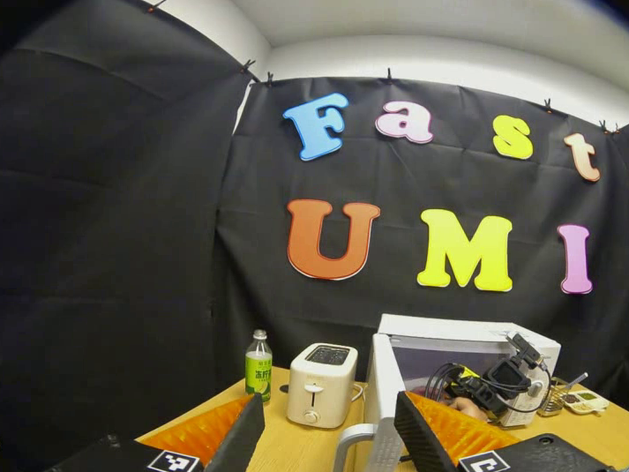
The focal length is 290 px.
Of point 381,138 and point 425,290, the one in front from the camera's view is point 425,290.
The 3D distance between point 299,300 and point 425,290 comes to 0.41 m.
Point 422,247 is at a depth of 0.87 m.
Looking through the camera, point 299,300 is about 0.89 m away.
